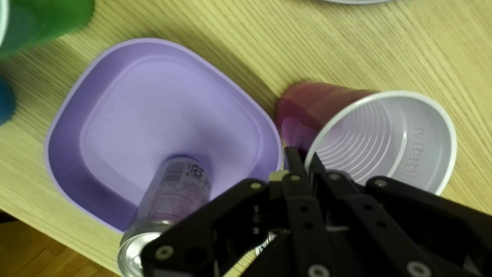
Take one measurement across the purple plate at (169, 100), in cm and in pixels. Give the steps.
True size ≈ 18.0 cm
Edge pixels: (46, 166), (244, 92)
Apparent size = √((244 − 46)² + (166 − 92)²) = 211 px
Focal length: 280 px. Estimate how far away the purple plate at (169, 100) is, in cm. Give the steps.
Distance from the camera = focal length × true size ÷ apparent size = 280 × 18.0 ÷ 211 = 23.9 cm
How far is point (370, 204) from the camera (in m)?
0.098
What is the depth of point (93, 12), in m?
0.228
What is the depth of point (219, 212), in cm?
10.2
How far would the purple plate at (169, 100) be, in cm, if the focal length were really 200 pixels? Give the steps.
Distance from the camera = focal length × true size ÷ apparent size = 200 × 18.0 ÷ 211 = 17.1 cm
